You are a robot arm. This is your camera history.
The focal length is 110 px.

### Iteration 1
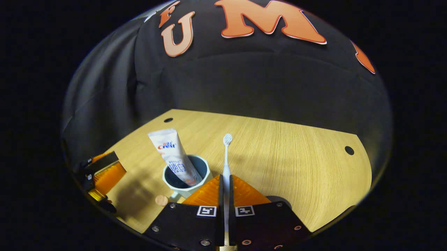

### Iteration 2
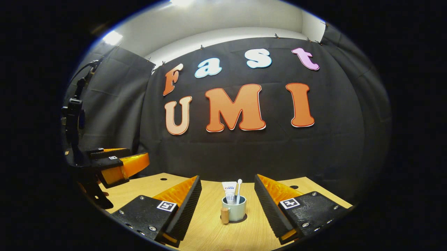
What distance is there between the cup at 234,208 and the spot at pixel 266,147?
43.4 cm
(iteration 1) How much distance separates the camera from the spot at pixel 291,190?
17.1 cm
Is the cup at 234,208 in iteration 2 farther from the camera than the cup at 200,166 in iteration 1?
Yes
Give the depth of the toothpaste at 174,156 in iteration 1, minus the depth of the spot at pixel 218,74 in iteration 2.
-61.1 cm
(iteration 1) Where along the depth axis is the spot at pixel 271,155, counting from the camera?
27.5 cm
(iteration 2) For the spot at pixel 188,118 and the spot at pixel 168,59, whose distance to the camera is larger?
The spot at pixel 168,59
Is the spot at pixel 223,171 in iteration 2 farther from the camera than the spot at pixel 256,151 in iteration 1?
Yes
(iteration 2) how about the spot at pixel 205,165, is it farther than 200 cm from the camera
No
